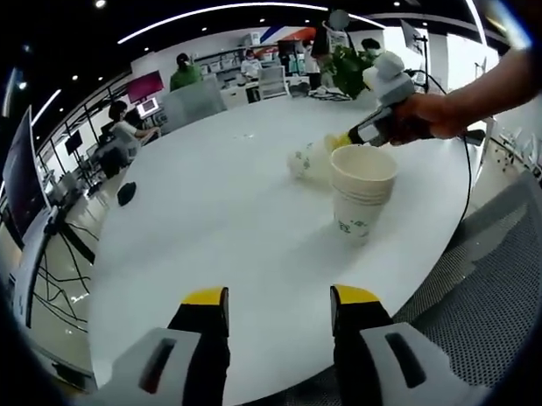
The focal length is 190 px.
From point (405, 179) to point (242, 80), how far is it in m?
4.610

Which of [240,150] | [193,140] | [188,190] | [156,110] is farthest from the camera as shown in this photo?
[156,110]

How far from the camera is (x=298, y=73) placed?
315.6cm

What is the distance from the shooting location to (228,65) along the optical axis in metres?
3.692

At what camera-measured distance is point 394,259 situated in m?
0.192

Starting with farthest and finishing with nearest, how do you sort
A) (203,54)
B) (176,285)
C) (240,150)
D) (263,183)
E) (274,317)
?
1. (203,54)
2. (240,150)
3. (263,183)
4. (176,285)
5. (274,317)

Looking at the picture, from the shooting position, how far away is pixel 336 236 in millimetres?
239

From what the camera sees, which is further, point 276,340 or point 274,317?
point 274,317

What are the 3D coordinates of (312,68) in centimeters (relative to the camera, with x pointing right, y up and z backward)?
(84.1, 285.7, -310.8)

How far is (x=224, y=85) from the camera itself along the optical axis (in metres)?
3.902

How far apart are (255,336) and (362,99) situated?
88.8cm

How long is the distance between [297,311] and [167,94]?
57.22 inches

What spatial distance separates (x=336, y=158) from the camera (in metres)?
0.189

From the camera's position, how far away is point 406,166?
326 millimetres

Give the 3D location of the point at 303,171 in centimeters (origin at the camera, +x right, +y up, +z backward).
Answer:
(5.4, 5.2, -30.4)

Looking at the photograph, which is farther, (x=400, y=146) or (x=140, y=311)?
(x=400, y=146)

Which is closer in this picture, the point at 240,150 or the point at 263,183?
the point at 263,183

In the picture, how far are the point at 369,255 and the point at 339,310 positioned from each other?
163mm

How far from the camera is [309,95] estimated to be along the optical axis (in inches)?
37.52

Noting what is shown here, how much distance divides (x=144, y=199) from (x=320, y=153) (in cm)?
43.8

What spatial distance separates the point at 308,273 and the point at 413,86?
29.5 cm

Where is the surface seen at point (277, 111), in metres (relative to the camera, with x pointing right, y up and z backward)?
(0.024, 0.406, -0.752)

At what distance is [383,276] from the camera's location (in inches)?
7.10
